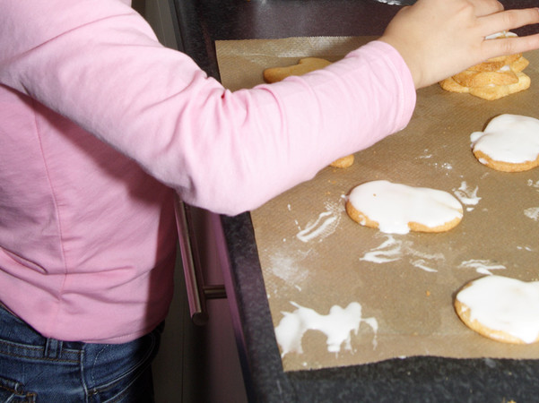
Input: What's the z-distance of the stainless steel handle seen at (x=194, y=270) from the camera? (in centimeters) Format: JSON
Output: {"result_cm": 73}
